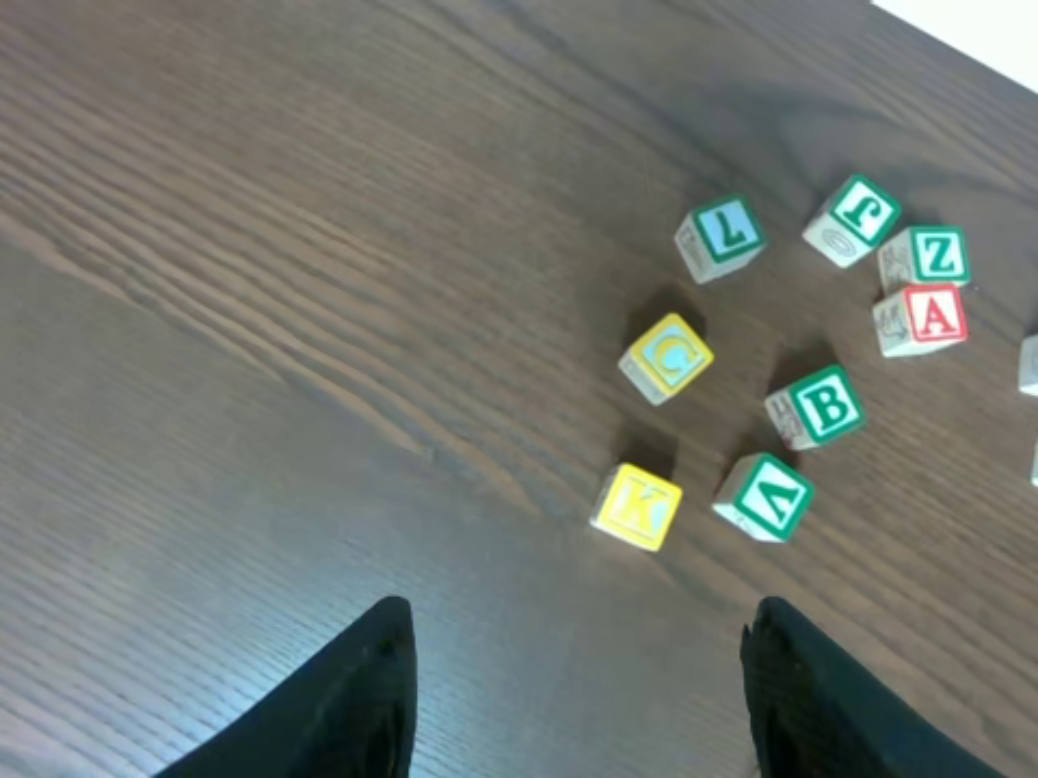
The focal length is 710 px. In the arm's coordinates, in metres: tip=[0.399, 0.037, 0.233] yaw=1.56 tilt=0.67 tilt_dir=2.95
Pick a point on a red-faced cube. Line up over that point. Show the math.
Red-faced cube: pixel (920, 316)
Going straight down, the gripper lands at: (501, 564)
Error right in the picture ≈ 0.199 m
Error up in the picture ≈ 0.120 m
Picture right, in the arm's axes = (cos(yaw), sin(yaw)) = (cos(1.56), sin(1.56)) = (0.011, 1.000)
Picture up, in the arm's axes = (-sin(yaw), cos(yaw)) = (-1.000, 0.011)
Move = error right × picture right + error up × picture up = 0.199 × (0.011, 1.000) + 0.120 × (-1.000, 0.011) = (-0.118, 0.200) m
New position = tip + move = (0.399, 0.037) + (-0.118, 0.200) = (0.281, 0.237) m
Distance to move = √((-0.118)² + 0.200²) = 0.232 m
Lined up already (within 0.02 m)? 0.232 ≥ 0.02, so no
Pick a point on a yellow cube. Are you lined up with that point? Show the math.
Yellow cube: pixel (641, 498)
Going straight down, the gripper lands at: (501, 564)
Error right in the picture ≈ 0.060 m
Error up in the picture ≈ 0.030 m
Picture right, in the arm's axes = (cos(yaw), sin(yaw)) = (cos(1.56), sin(1.56)) = (0.011, 1.000)
Picture up, in the arm's axes = (-sin(yaw), cos(yaw)) = (-1.000, 0.011)
Move = error right × picture right + error up × picture up = 0.060 × (0.011, 1.000) + 0.030 × (-1.000, 0.011) = (-0.029, 0.060) m
New position = tip + move = (0.399, 0.037) + (-0.029, 0.060) = (0.370, 0.097) m
Distance to move = √((-0.029)² + 0.060²) = 0.067 m
Lined up (within 0.02 m)? 0.067 ≥ 0.02, so no
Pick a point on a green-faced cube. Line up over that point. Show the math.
Green-faced cube: pixel (846, 230)
Going straight down, the gripper lands at: (501, 564)
Error right in the picture ≈ 0.164 m
Error up in the picture ≈ 0.164 m
Picture right, in the arm's axes = (cos(yaw), sin(yaw)) = (cos(1.56), sin(1.56)) = (0.011, 1.000)
Picture up, in the arm's axes = (-sin(yaw), cos(yaw)) = (-1.000, 0.011)
Move = error right × picture right + error up × picture up = 0.164 × (0.011, 1.000) + 0.164 × (-1.000, 0.011) = (-0.162, 0.166) m
New position = tip + move = (0.399, 0.037) + (-0.162, 0.166) = (0.237, 0.203) m
Distance to move = √((-0.162)² + 0.166²) = 0.232 m
Lined up already (within 0.02 m)? 0.232 ≥ 0.02, so no
